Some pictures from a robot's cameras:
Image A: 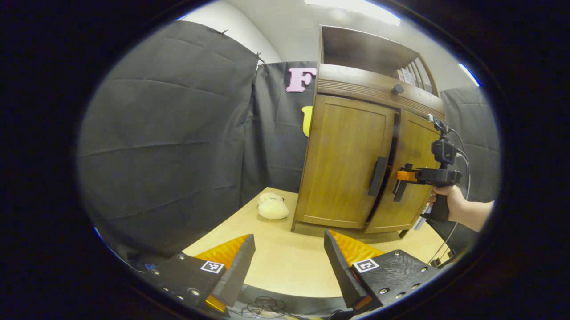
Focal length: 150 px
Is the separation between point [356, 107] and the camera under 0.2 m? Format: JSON {"result": false}
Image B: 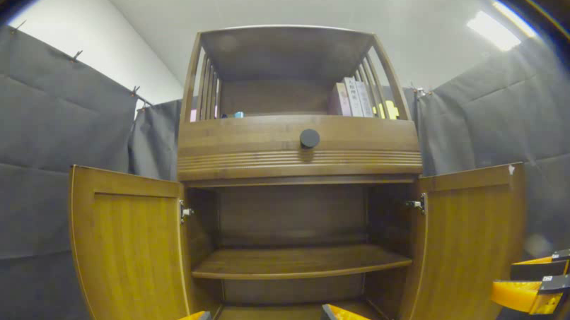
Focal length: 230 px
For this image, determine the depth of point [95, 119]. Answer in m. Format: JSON {"result_m": 0.144}
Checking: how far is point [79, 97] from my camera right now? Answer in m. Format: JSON {"result_m": 0.124}
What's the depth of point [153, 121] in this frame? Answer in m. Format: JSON {"result_m": 0.201}
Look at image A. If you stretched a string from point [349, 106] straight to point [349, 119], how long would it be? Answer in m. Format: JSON {"result_m": 0.056}
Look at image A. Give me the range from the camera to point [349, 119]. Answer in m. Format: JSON {"result_m": 0.454}
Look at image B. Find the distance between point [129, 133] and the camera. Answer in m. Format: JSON {"result_m": 0.187}
